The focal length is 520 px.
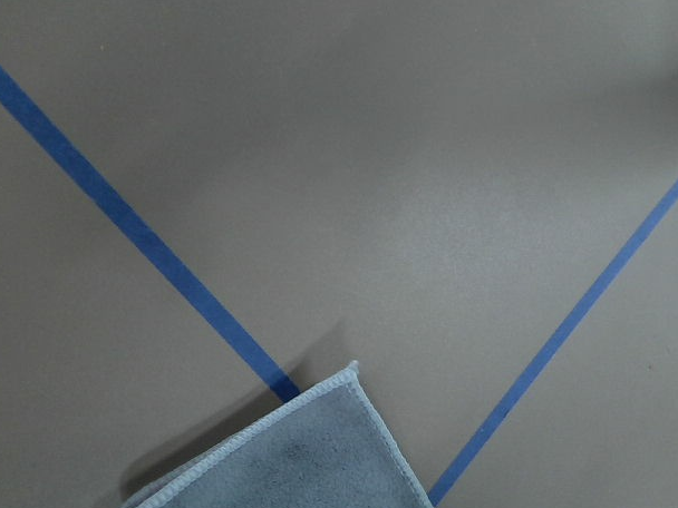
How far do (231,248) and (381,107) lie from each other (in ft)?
0.366

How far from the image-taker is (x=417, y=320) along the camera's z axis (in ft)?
0.942

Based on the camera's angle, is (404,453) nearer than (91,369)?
No

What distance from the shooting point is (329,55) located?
0.269 meters

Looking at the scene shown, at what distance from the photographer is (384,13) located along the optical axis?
0.923 feet

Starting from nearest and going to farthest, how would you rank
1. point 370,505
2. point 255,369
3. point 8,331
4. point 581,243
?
point 8,331, point 255,369, point 370,505, point 581,243

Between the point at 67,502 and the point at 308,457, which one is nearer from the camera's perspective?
the point at 67,502

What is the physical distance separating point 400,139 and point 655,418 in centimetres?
26.5

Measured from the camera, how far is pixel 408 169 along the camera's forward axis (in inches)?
11.26

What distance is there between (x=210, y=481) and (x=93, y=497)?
0.050 metres

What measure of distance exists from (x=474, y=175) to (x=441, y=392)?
12.7 centimetres

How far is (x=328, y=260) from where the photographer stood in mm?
268

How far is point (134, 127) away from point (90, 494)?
16.4cm

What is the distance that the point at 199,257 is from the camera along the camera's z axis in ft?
0.802

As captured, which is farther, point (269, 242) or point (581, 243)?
point (581, 243)

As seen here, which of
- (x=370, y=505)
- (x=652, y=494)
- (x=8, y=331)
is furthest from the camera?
(x=652, y=494)

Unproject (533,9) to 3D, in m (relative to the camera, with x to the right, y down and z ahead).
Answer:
(0.120, -0.151, 0.318)

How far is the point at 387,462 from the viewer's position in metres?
0.279

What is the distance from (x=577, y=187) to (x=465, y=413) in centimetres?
16.0

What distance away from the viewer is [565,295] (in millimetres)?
326

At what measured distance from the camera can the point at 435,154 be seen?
0.959 ft

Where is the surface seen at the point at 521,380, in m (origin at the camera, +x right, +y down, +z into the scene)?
(0.111, 0.077, 0.313)

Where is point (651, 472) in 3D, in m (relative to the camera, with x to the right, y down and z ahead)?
(0.216, 0.152, 0.353)
